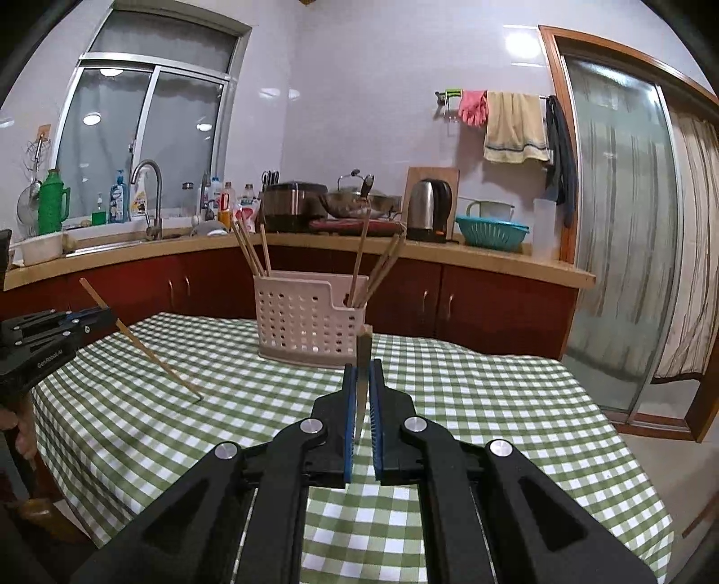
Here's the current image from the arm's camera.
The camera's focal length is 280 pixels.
The camera sees the white perforated utensil holder at (x=310, y=316) at a depth of 42.6 centimetres.
Pixel (x=363, y=203) is at a depth of 100.4 centimetres.
Pixel (x=546, y=339) sits 58.9 centimetres from the camera.
